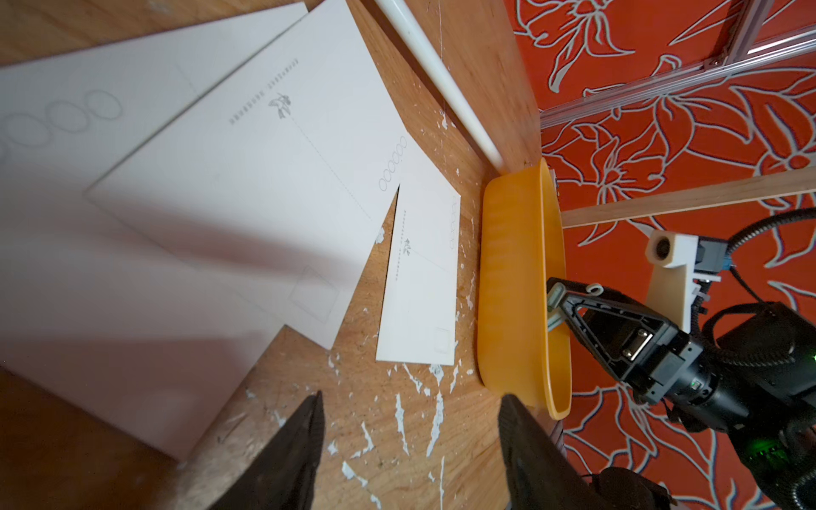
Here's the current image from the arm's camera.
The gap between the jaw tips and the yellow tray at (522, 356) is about 17 cm.
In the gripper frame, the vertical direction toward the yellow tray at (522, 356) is down.
